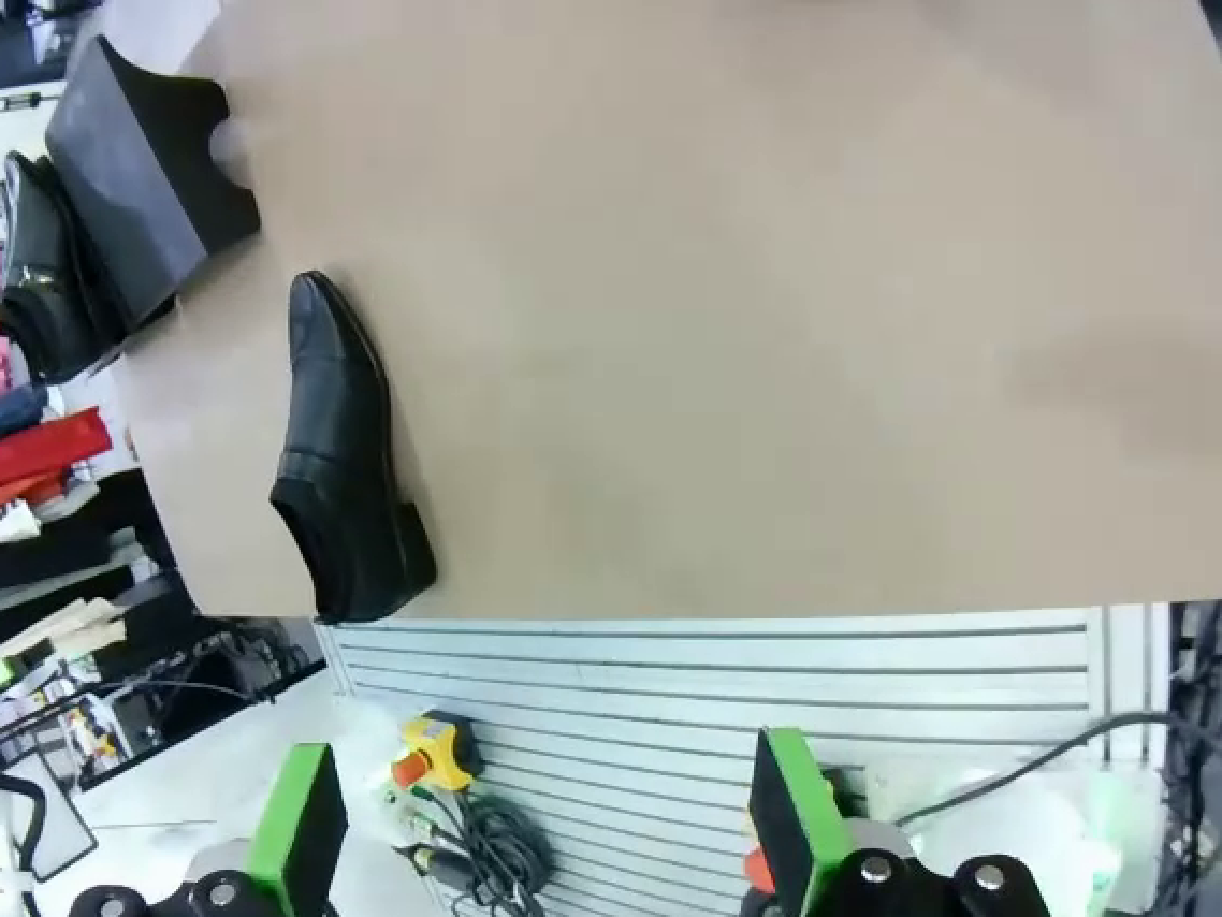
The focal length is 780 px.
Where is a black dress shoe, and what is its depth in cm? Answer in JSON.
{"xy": [359, 537], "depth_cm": 57.1}
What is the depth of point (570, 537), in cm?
51.1
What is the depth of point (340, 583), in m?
0.587
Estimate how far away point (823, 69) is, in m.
0.295
